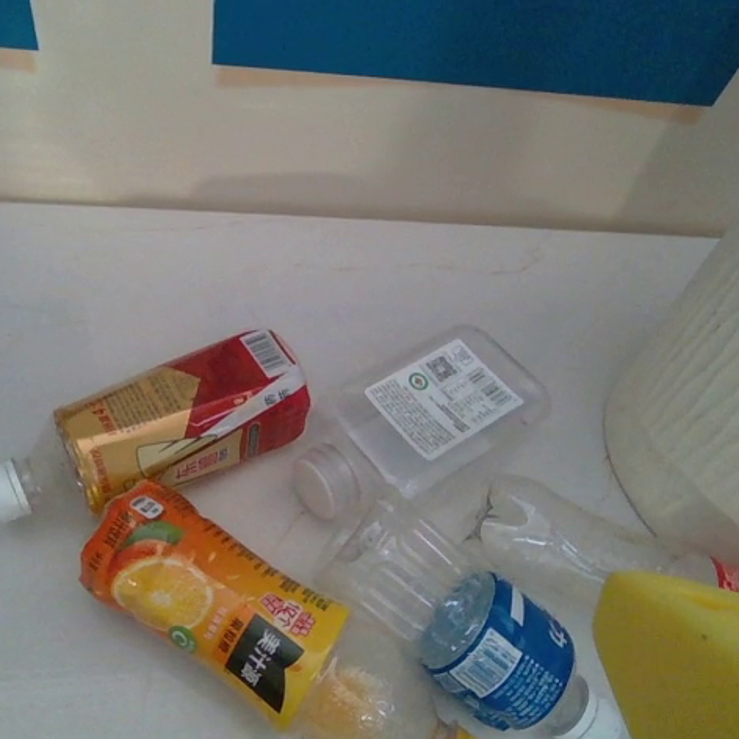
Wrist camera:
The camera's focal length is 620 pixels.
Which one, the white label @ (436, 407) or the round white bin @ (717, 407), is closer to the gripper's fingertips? the white label
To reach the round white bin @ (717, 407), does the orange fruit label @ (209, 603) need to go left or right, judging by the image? right
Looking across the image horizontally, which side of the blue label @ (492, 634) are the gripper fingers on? left
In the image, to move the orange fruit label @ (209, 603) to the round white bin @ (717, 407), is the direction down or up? up
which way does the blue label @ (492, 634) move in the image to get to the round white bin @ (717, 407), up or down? up
